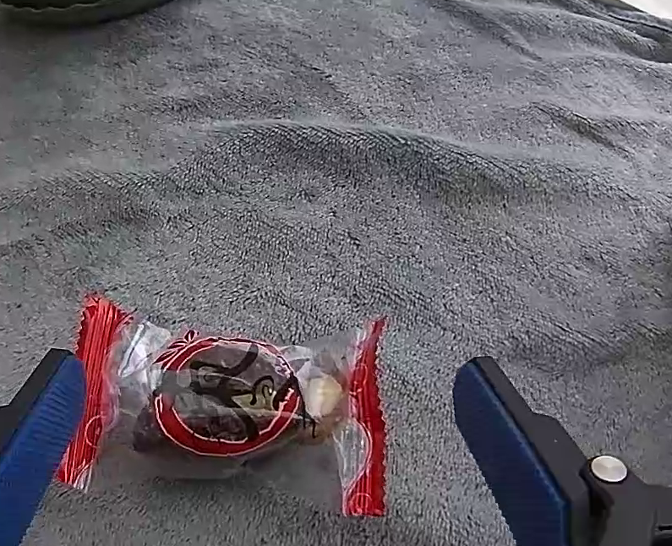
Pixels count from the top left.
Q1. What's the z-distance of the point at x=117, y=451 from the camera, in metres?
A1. I'd estimate 0.129 metres.

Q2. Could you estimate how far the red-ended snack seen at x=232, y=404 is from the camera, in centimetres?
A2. It's roughly 11.1 centimetres from the lens.

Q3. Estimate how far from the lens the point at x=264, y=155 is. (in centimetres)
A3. Its depth is about 18.2 centimetres.

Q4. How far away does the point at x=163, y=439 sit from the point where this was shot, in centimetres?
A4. Roughly 10.7 centimetres from the viewpoint.

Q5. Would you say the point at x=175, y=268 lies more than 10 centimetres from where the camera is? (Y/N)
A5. Y

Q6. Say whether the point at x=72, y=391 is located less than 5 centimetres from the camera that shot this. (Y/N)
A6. N

